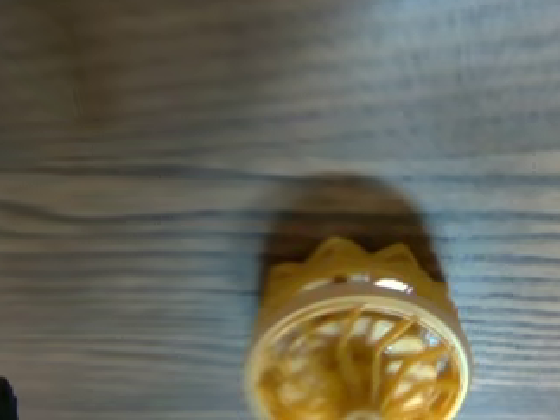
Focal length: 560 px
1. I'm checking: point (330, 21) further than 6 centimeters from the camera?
yes
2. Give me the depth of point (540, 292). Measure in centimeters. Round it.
Approximately 14 centimeters.
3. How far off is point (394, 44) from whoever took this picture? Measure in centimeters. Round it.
Somewhere near 11 centimeters.
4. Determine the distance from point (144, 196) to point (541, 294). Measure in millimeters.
The distance is about 101 millimeters.
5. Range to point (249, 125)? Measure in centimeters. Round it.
12 centimeters or so.
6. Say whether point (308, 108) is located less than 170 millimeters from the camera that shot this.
yes
